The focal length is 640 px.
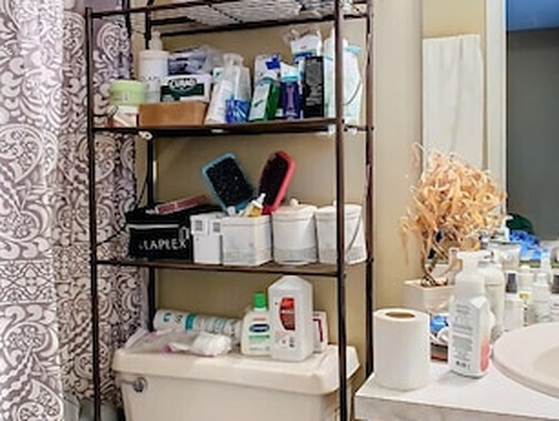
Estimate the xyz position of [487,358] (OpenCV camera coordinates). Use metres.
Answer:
(0.34, 0.24, 1.07)

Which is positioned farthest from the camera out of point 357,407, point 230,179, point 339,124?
point 230,179

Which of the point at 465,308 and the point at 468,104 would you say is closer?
the point at 465,308

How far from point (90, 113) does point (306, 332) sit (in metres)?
0.66

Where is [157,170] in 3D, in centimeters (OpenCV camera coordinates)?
(-31, -10, 166)

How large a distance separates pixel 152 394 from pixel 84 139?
0.60 m

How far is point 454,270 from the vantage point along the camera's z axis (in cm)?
129

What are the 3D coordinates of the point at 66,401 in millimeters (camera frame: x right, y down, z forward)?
(-485, 435, 1488)

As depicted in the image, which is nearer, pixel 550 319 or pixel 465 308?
pixel 465 308

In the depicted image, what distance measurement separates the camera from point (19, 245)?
1251mm

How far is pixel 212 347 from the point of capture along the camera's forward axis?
1399 mm

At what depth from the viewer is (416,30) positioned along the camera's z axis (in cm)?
141

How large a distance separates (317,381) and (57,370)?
0.52 metres

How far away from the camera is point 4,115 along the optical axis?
4.05 ft

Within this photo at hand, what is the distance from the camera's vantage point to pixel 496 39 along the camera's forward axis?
1376mm

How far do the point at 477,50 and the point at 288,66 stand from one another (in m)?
0.42

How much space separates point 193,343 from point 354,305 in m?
0.38

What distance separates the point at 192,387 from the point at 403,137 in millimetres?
723

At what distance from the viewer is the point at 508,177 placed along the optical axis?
1.40m

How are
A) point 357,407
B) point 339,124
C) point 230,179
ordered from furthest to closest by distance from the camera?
1. point 230,179
2. point 339,124
3. point 357,407

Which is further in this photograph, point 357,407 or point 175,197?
point 175,197

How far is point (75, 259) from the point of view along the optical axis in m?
1.46

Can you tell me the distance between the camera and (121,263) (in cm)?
142
